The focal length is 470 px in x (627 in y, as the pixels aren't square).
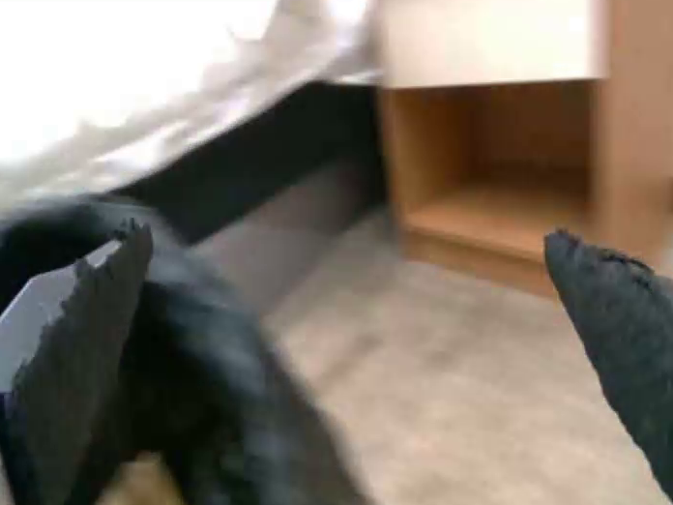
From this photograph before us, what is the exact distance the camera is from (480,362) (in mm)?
731

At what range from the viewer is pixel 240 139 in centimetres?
81.8

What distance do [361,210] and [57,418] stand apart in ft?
4.015

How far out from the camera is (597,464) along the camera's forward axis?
55.9 centimetres

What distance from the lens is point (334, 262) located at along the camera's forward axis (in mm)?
1090

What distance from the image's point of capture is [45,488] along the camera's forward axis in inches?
2.90

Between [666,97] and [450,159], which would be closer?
[666,97]

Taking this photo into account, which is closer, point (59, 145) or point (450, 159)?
point (59, 145)

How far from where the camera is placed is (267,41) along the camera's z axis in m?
0.748

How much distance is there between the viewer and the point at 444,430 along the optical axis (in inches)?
25.37

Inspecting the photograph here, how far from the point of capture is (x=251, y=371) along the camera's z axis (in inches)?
8.61

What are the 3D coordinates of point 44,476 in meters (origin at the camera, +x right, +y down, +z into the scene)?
(-0.047, 0.027, 0.074)

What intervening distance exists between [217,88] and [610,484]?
2.112 feet

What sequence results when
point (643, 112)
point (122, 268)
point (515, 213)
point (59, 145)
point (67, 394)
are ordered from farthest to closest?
point (515, 213) > point (643, 112) > point (59, 145) > point (122, 268) > point (67, 394)

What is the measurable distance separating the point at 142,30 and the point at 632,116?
2.335 feet

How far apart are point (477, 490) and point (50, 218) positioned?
1.654 feet

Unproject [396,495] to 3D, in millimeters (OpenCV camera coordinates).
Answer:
(73, 222, 583)

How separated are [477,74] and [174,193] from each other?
503 mm

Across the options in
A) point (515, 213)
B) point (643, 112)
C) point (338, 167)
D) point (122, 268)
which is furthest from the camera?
point (338, 167)

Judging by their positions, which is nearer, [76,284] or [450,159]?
[76,284]

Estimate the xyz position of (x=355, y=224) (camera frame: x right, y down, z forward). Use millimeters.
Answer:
(47, -54, 1224)

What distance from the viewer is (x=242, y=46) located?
0.721 m

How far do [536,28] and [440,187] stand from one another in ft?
1.405
